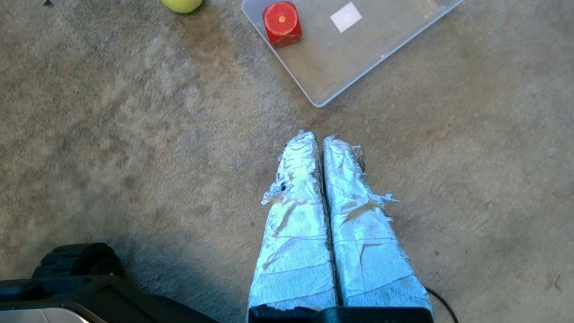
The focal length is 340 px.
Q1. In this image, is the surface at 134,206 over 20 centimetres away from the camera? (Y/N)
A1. Y.

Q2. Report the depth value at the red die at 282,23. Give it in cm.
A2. 48.3

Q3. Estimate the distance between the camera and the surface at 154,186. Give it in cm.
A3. 55.5

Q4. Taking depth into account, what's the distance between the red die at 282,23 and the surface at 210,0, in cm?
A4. 14.0

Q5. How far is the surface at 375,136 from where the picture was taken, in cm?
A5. 53.7

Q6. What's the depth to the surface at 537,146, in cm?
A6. 52.8

